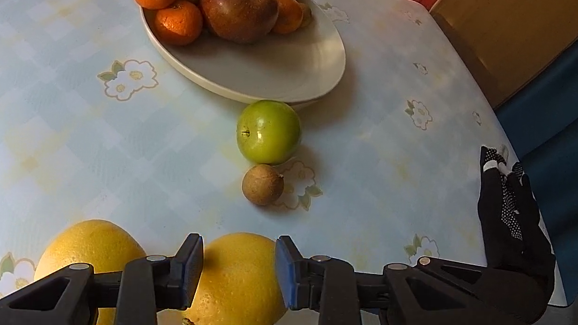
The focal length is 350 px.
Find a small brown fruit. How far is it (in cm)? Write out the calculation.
Location: (263, 184)
Endpoints: (246, 171), (278, 199)
Apparent span = √((278 - 246)² + (199 - 171)²) = 43 px
True span ≈ 2.7 cm
Depth = focal length · true span / apparent span = 350 · 2.7 / 43 = 22.0 cm
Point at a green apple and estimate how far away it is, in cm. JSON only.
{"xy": [268, 131], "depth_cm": 22.7}
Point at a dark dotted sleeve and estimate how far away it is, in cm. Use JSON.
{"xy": [511, 218], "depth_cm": 30.2}
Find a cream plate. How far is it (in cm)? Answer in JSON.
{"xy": [291, 73], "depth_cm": 31.2}
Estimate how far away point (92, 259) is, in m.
0.141
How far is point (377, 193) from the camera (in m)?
0.284
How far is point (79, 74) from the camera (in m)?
0.244
